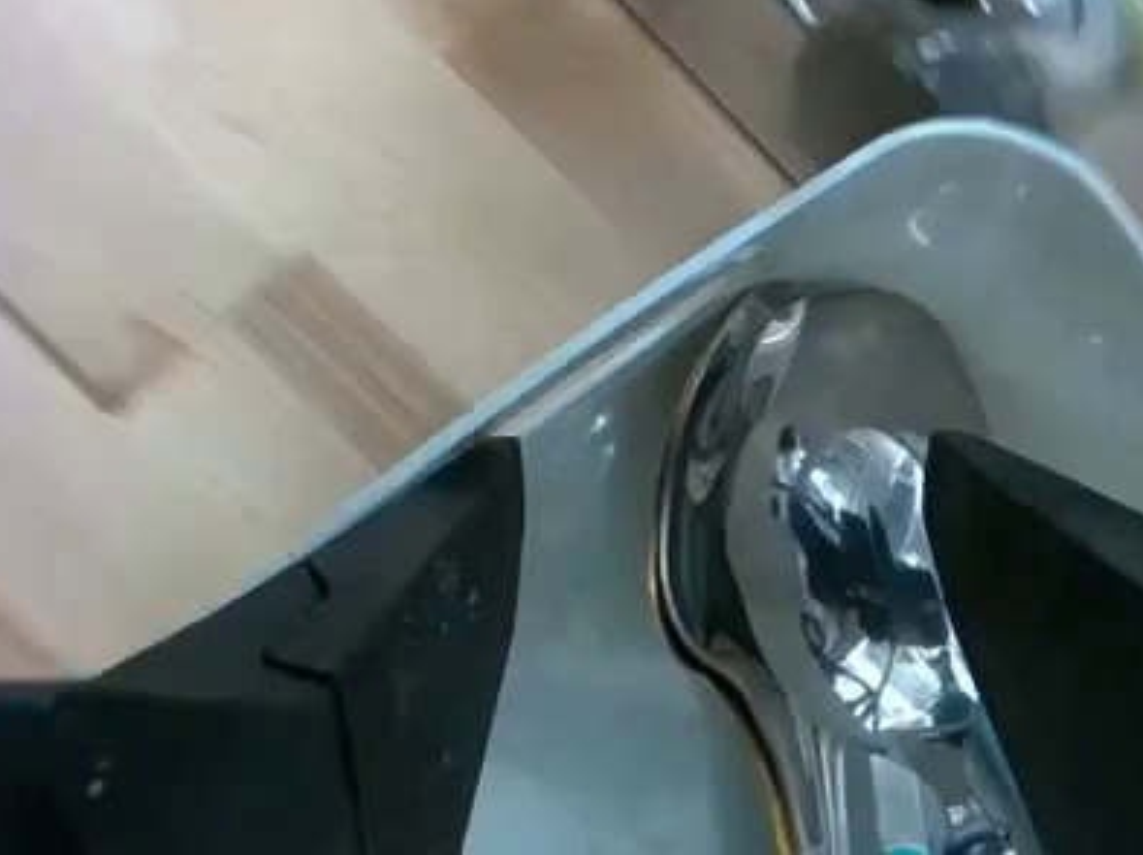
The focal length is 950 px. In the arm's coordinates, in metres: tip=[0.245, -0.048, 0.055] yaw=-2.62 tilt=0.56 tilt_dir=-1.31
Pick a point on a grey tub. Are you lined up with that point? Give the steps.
Grey tub: at (952, 155)
Where the gripper would land: (704, 488)
Offset right in the image ≈ 0.023 m
Offset up in the image ≈ 0.039 m
Image right, in the arm's axes = (cos(yaw), sin(yaw)) = (cos(-2.62), sin(-2.62)) = (-0.867, -0.498)
Image up, in the arm's axes = (-sin(yaw), cos(yaw)) = (0.498, -0.867)
Move = offset right · image right + offset up · image up = 0.023 · (-0.867, -0.498) + 0.039 · (0.498, -0.867) = (-0.001, -0.045) m
Goal = tip + move = (0.245, -0.048) + (-0.001, -0.045) = (0.244, -0.093) m
Distance to move = √((-0.001)² + (-0.045)²) = 0.045 m
Lined up (within 0.02 m)? 0.045 ≥ 0.02, so no
